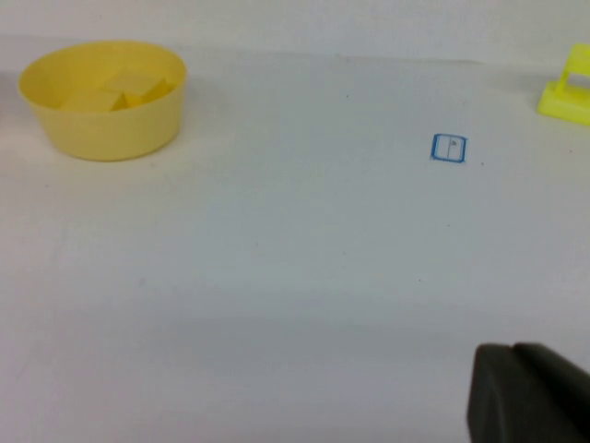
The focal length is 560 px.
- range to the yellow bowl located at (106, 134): 16.3 in
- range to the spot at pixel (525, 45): 22.8 in
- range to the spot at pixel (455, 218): 15.8 in
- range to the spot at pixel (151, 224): 15.3 in
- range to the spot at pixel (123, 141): 16.7 in
